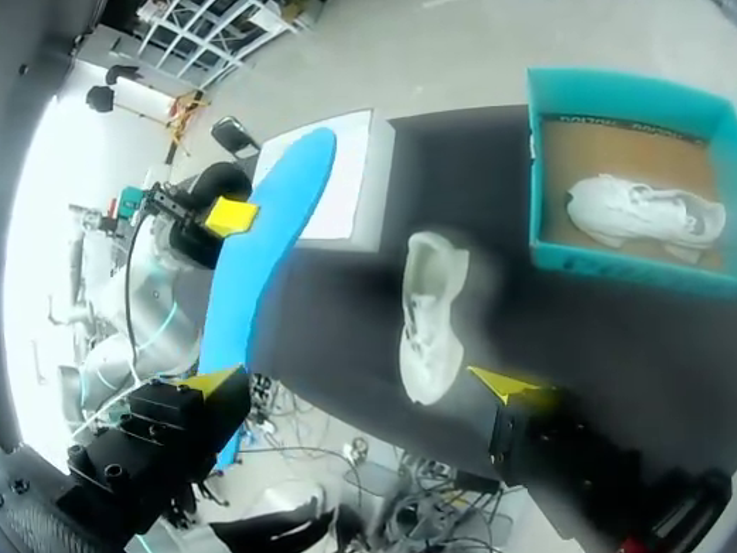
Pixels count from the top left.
The segment joining the shoe at [429, 310] and the insole at [256, 260] has a length of 0.307 m.
Checking the insole at [256, 260] against the spot at pixel [553, 181], the one with less depth is the insole at [256, 260].
The spot at pixel [552, 212] is at a depth of 0.425 m.
The camera is separated from the shoe at [429, 310] by 0.432 m.
Of the spot at pixel [195, 44] and the spot at pixel [174, 193], the more remote from the camera is the spot at pixel [195, 44].
The spot at pixel [362, 508] is at a depth of 1.013 m.
In this photo, of the spot at pixel [529, 289] and the spot at pixel [357, 481], the one closer to the camera is the spot at pixel [529, 289].
Taking depth into account, the spot at pixel [552, 212] and the spot at pixel [195, 44] are 5.174 m apart.
